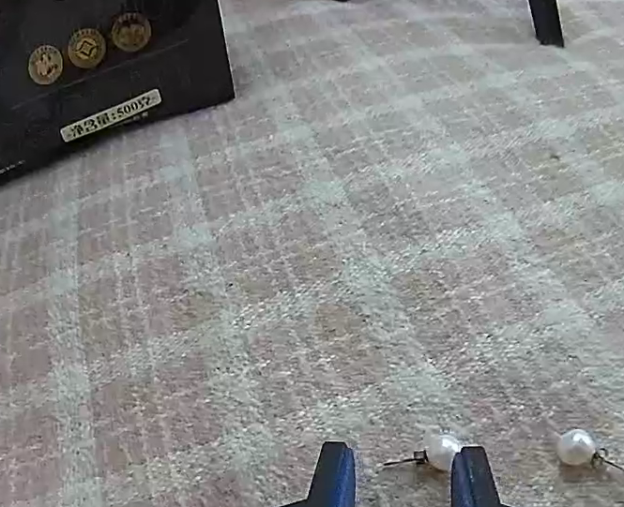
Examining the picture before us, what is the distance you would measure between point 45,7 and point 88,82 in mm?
39

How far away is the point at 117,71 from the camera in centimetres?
23.0

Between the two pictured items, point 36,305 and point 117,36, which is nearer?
point 36,305

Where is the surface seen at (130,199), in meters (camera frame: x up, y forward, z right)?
(0.022, 0.215, -0.070)

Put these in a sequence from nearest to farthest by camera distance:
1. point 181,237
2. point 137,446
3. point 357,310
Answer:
1. point 137,446
2. point 357,310
3. point 181,237

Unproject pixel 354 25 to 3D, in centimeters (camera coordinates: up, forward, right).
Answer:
(12.4, 29.7, 2.0)

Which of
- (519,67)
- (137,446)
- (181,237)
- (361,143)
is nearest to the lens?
(137,446)

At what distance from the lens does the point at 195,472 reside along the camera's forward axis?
136 millimetres

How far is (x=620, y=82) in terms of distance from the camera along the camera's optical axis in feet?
0.773

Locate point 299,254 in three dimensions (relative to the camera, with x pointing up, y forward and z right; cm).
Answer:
(0.0, 18.2, -0.4)

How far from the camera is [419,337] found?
0.505ft

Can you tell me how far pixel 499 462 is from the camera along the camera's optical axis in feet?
0.413

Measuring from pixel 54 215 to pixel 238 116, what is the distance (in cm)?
8.7

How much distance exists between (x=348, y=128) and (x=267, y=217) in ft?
0.184

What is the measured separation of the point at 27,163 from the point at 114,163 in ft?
0.154

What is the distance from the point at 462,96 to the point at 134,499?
0.647 feet

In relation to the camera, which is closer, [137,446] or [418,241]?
[137,446]

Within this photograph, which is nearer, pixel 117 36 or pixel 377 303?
pixel 377 303

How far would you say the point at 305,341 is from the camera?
0.159 m

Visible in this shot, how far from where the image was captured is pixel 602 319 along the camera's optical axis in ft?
0.488

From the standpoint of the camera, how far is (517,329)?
150 mm

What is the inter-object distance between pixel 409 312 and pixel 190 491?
0.252 feet

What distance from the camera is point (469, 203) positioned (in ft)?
0.616
